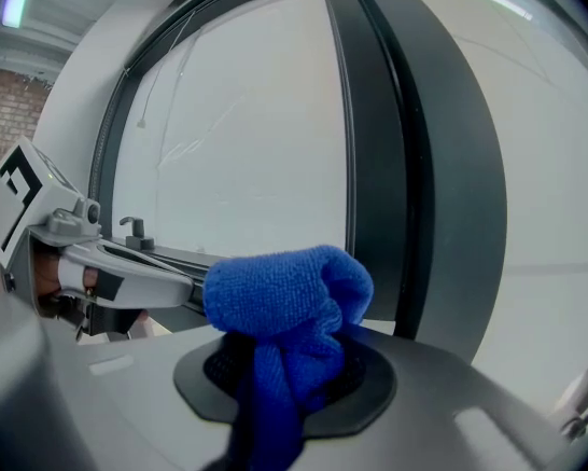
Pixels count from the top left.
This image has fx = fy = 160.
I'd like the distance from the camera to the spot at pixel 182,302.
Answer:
about 116 mm
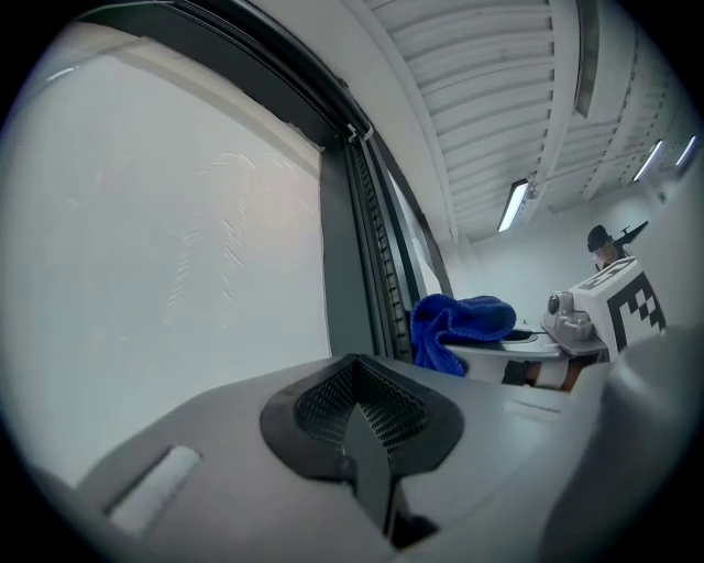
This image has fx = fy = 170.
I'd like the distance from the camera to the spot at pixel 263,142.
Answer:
about 169 mm
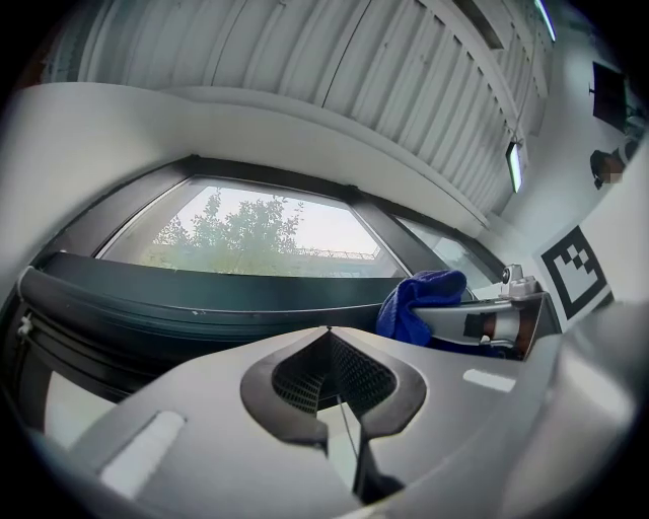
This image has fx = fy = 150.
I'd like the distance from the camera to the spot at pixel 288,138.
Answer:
about 669 mm
